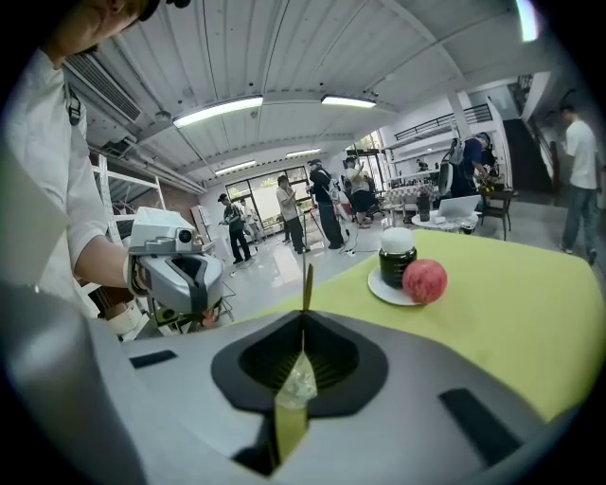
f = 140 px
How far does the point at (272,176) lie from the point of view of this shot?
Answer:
176.5 inches.
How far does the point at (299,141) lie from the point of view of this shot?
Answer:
140.0 inches.
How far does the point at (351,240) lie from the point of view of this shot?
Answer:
109.7 inches.
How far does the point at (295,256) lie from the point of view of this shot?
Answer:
111.3 inches.
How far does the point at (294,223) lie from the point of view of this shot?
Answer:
108.3 inches.
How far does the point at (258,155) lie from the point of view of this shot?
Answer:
146.6 inches.
